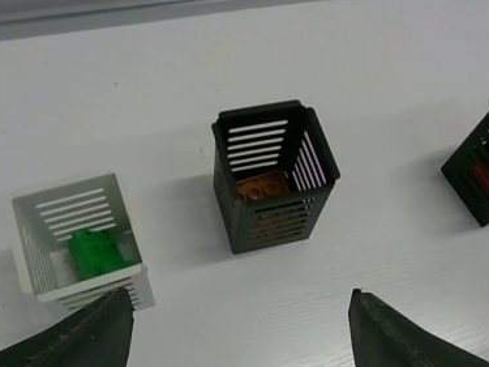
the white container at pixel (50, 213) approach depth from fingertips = 185 millimeters
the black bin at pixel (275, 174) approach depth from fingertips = 286 millimeters
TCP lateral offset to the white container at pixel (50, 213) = 153 millimeters to the left
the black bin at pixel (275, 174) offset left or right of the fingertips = 23 millimeters to the right
